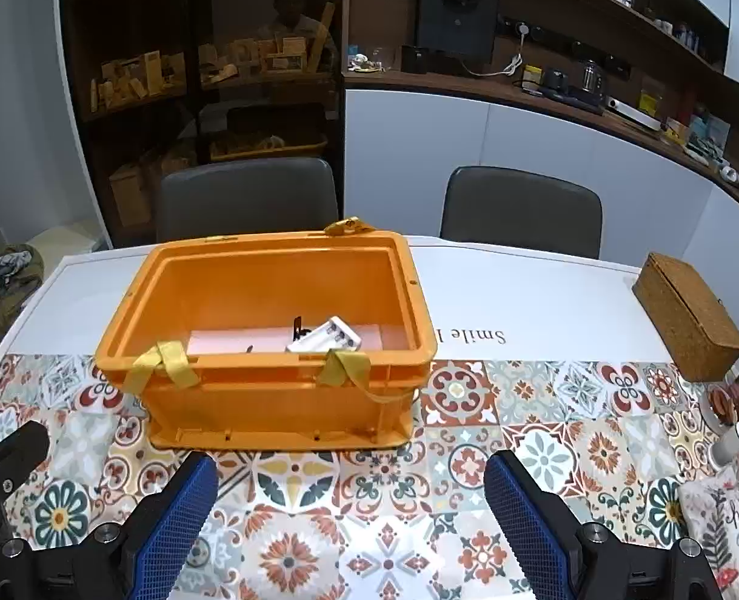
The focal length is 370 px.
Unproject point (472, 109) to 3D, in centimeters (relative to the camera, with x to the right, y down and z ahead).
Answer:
(28.7, -53.9, 92.1)

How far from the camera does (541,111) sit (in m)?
0.925

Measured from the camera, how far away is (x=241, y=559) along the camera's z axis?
10.57 inches

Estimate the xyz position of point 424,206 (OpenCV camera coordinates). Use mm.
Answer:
(165, -285, 1107)

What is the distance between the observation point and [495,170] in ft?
2.255

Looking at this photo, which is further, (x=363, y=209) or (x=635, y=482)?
(x=363, y=209)

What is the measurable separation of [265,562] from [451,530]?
0.596 feet

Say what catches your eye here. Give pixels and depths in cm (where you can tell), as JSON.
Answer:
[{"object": "orange plastic crate", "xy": [273, 393], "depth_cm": 30.2}, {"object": "pale pink sheet", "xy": [236, 341], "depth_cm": 46.2}, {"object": "closed woven box", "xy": [691, 317]}, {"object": "white battery holder", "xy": [327, 335], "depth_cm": 42.7}]

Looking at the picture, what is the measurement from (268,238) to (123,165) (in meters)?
1.148

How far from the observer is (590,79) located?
3.399 feet

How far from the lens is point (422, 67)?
102.4 cm

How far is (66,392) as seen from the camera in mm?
388

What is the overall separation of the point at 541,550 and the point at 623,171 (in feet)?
4.602

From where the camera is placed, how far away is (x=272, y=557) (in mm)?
274

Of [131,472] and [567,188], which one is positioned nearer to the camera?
[131,472]

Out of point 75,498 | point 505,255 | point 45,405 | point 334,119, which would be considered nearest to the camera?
point 75,498

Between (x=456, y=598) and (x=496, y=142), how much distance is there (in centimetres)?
108.0

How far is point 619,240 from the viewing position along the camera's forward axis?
48.53 inches
